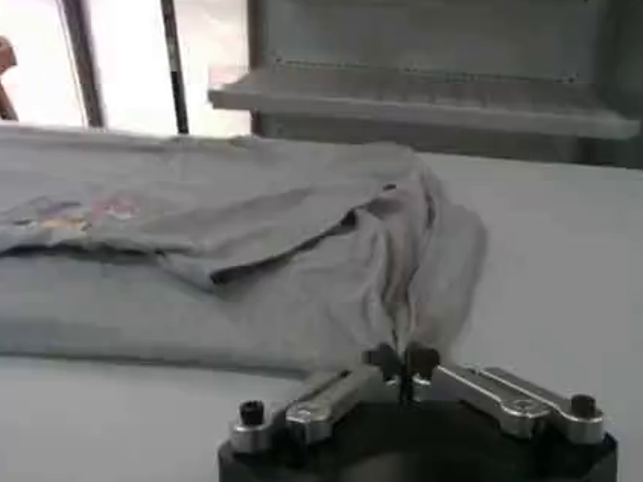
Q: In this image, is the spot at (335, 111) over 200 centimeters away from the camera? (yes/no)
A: no
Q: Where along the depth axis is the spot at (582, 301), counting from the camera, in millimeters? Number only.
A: 274
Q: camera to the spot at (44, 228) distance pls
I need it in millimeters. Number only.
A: 351
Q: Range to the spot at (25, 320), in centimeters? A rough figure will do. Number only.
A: 27
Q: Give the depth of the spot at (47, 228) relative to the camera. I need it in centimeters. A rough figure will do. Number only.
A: 35
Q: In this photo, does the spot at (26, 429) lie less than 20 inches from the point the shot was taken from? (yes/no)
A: yes
